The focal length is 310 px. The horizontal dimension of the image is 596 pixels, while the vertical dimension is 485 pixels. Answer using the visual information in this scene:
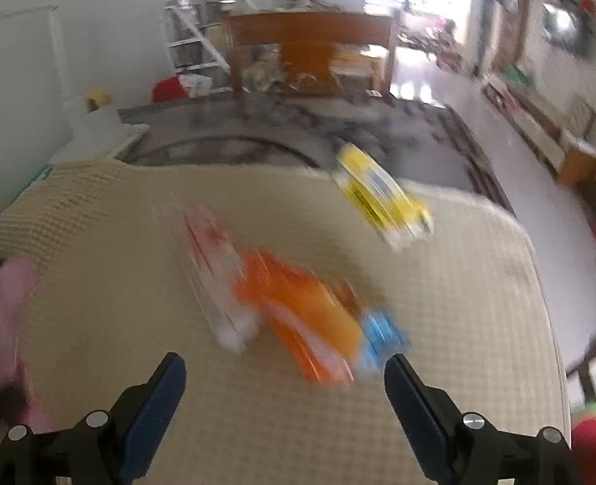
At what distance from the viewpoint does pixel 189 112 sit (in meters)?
0.604

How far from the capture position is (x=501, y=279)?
0.263m

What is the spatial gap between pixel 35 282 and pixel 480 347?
1.656 ft

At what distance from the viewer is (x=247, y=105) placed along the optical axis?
593mm

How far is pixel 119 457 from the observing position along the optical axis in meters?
0.053

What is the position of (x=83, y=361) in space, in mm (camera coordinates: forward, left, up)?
(220, 201, -105)

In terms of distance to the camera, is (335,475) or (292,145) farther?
(292,145)

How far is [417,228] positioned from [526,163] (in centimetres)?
242.9

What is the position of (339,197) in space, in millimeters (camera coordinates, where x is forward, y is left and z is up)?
(353, -49, 53)

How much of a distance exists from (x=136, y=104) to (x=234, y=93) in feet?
1.372

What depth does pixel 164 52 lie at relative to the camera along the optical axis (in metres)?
0.901

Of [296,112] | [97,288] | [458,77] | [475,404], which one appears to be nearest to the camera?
[475,404]

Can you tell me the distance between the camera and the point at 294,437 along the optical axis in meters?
0.180

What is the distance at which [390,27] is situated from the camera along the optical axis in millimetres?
537

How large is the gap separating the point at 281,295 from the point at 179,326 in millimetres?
120

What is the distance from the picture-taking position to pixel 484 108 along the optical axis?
266.2 centimetres

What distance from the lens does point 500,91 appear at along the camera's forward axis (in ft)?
8.349

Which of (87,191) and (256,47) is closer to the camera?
(87,191)

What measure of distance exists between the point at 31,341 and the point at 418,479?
1.301ft

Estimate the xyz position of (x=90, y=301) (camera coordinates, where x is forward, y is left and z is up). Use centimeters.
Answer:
(26.7, 21.9, -5.6)

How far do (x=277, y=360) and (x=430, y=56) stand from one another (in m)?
5.161

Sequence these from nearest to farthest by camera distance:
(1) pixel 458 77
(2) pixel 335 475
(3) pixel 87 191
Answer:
(2) pixel 335 475
(3) pixel 87 191
(1) pixel 458 77

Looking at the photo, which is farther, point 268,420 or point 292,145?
point 292,145
